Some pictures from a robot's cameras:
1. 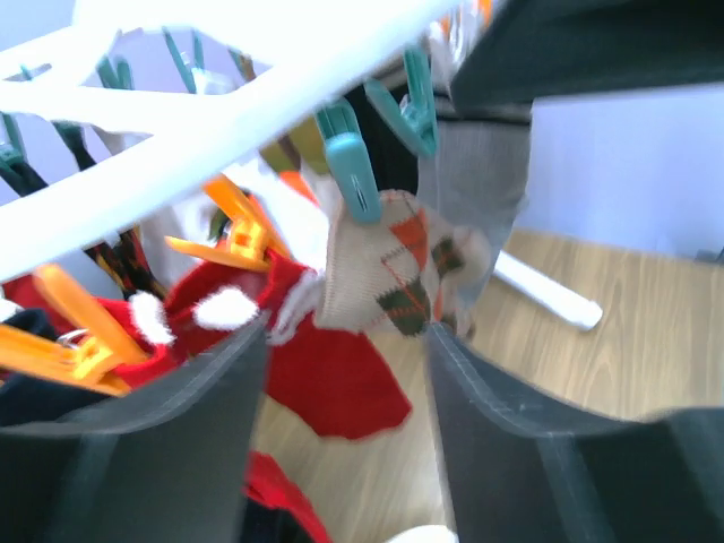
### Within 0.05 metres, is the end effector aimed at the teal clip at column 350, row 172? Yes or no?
Yes

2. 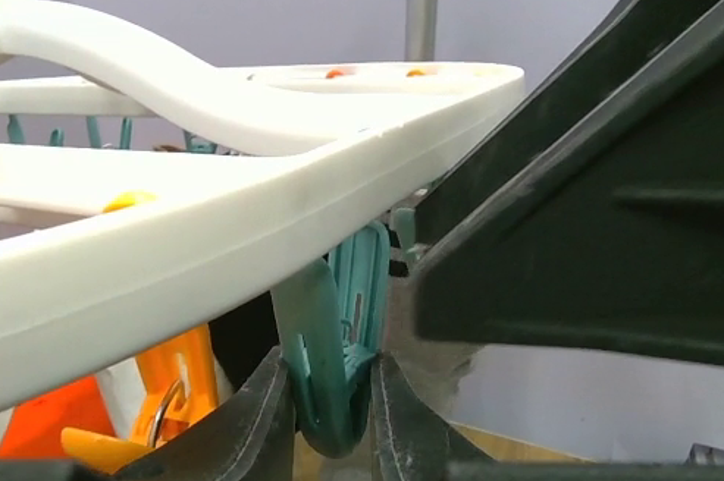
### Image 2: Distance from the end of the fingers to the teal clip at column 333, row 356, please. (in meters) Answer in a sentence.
The Euclidean distance from the gripper fingertips to the teal clip at column 333, row 356 is 0.03 metres.

